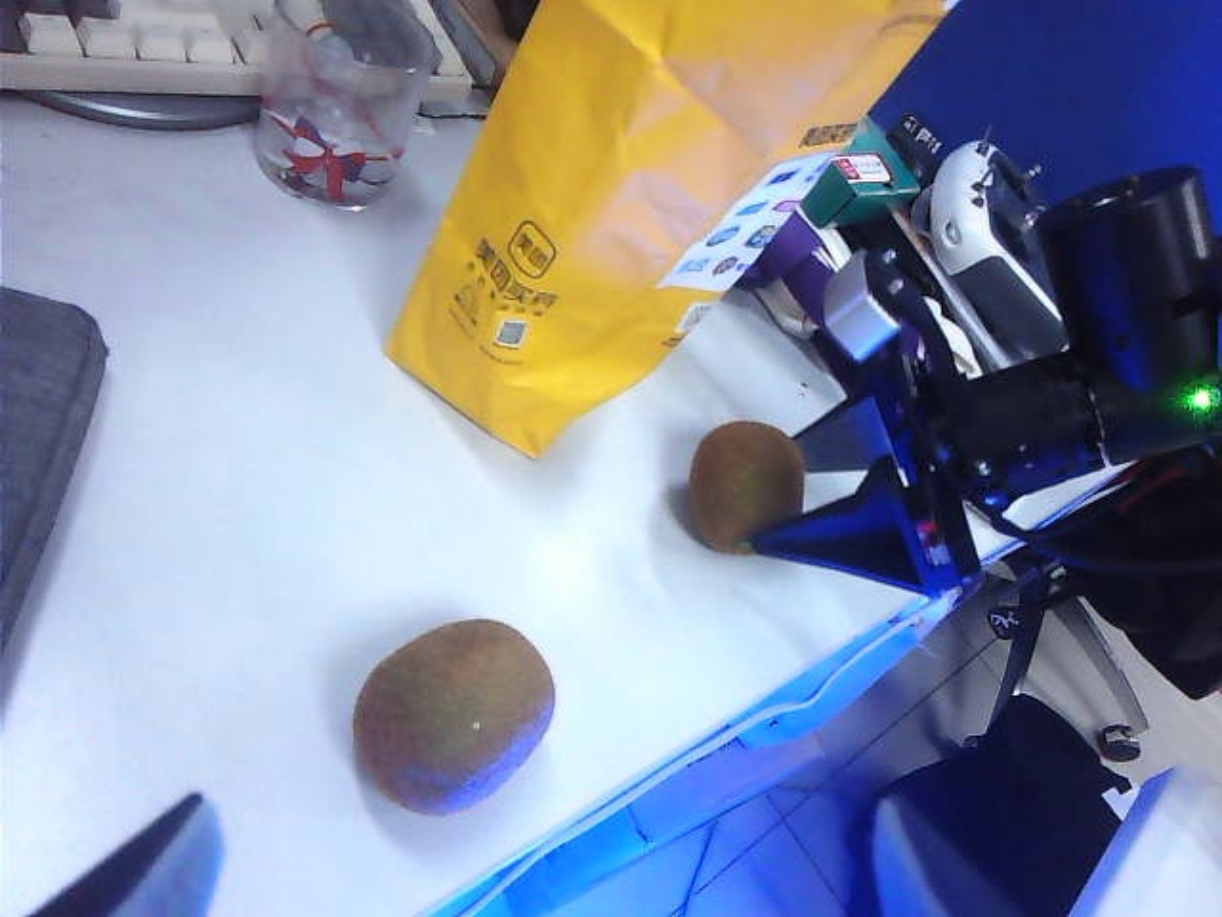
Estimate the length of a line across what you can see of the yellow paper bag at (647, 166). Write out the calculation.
Physical size ≈ 12.9 cm
Edge pixels: (513, 62), (758, 251)
Size in pixels = √((758 − 513)² + (251 − 62)²) = 309 px
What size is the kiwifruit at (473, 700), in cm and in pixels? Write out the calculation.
Physical size ≈ 6.7 cm
Edge pixels: (372, 773), (538, 654)
Size in pixels = √((538 − 372)² + (773 − 654)²) = 204 px
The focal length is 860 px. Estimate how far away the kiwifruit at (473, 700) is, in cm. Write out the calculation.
Depth = focal length × physical size ÷ size in pixels = 860 × 6.7 ÷ 204 = 28.2 cm
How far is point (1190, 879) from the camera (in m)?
0.44
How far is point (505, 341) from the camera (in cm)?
37.7
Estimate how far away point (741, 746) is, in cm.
90.1
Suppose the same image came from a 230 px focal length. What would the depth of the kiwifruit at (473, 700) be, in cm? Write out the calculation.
Depth = focal length × physical size ÷ size in pixels = 230 × 6.7 ÷ 204 = 7.6 cm
